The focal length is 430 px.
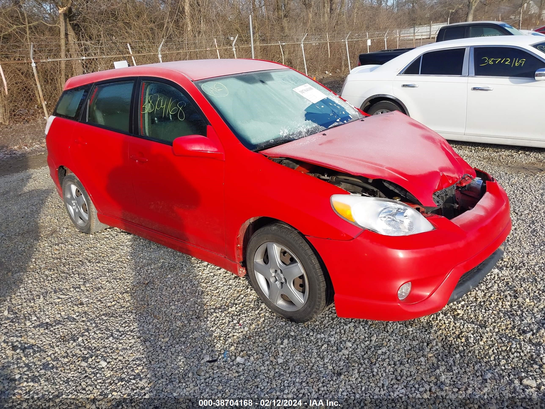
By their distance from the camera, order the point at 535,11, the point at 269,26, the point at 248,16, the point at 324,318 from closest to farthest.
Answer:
1. the point at 324,318
2. the point at 248,16
3. the point at 269,26
4. the point at 535,11

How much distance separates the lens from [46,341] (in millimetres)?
3115

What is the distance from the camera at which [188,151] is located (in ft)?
10.1

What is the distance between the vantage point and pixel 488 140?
6.34m

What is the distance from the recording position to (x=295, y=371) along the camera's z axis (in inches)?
103

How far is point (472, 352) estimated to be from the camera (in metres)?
2.63

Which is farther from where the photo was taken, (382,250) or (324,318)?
(324,318)

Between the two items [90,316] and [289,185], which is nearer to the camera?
[289,185]

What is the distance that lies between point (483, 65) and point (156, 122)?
5.13m

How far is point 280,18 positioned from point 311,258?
22028 millimetres

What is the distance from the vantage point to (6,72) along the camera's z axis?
11.4m

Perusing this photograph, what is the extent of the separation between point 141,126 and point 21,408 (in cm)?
224

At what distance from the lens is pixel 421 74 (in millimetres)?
6906

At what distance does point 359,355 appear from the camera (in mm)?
2707

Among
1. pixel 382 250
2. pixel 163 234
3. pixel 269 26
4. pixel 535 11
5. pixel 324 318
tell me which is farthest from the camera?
pixel 535 11

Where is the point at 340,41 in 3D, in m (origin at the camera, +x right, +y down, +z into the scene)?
(3.46, -8.24, 21.75)

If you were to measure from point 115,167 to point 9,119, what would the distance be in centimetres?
997

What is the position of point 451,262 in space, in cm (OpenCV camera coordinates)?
(106, 34, 254)

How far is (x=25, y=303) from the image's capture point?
3.65 metres

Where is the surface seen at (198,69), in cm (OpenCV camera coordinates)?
(-62, -114, 363)

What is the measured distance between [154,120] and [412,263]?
2.39 metres

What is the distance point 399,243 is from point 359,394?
2.87ft

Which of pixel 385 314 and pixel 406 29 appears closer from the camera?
pixel 385 314
